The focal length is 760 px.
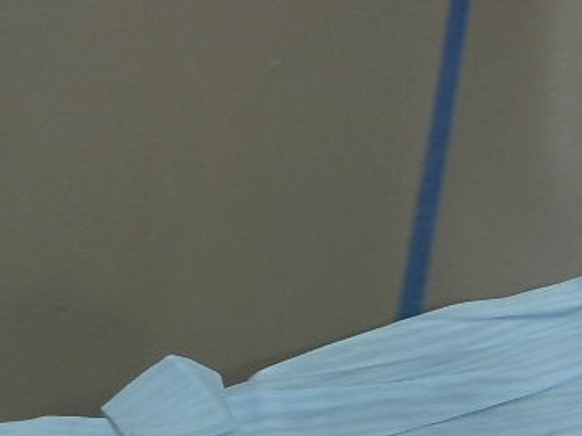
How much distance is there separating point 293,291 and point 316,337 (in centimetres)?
2.3

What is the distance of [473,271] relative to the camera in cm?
34.2

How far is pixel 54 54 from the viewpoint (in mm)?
365

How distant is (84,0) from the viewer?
382mm

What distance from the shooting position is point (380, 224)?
34.9 cm

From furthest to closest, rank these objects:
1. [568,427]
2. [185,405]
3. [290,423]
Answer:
[568,427]
[290,423]
[185,405]

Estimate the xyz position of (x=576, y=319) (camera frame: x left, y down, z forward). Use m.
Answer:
(-0.125, 0.045, 0.334)

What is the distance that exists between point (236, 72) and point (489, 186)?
13.3 centimetres

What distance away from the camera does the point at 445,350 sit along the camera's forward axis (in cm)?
31.6

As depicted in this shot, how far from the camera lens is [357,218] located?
34.8 cm

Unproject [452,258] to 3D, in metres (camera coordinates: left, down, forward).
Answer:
(-0.072, 0.019, 0.344)

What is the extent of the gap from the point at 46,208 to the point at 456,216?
0.185 m

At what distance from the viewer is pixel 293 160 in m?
0.357

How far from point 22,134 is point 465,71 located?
0.218 meters

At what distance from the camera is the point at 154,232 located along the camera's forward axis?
0.333 m

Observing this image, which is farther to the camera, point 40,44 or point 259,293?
point 40,44

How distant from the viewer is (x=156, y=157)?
0.349 meters

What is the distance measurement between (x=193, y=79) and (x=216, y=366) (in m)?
0.142

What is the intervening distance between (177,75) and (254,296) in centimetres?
11.7

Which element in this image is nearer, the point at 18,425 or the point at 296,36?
the point at 18,425

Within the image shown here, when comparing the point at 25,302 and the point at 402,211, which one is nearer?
the point at 25,302

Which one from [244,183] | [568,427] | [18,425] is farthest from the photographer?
[244,183]

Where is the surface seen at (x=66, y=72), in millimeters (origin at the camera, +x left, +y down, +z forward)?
(106, -68, 361)
